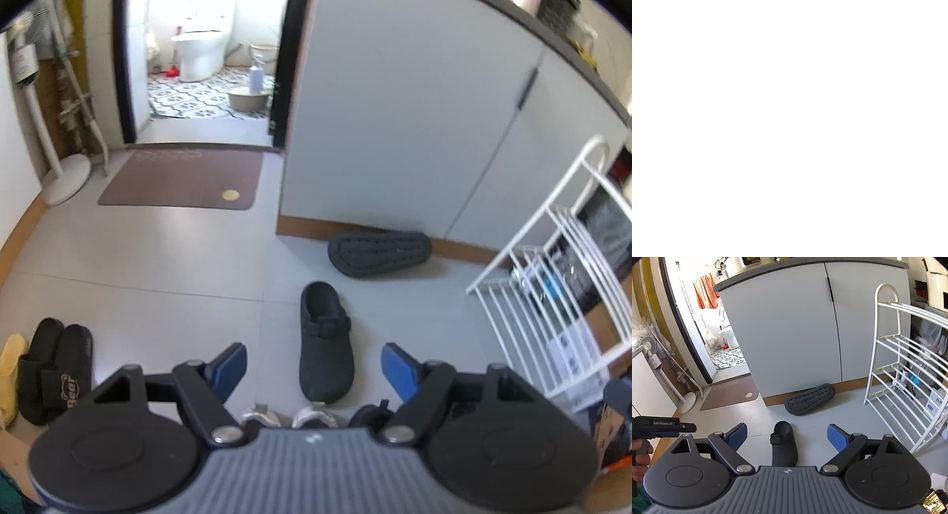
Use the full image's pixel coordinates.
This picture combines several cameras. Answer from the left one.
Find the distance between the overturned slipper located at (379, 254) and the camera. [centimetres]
Around 75.9 cm

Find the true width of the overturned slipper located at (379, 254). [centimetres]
Around 12.4 cm

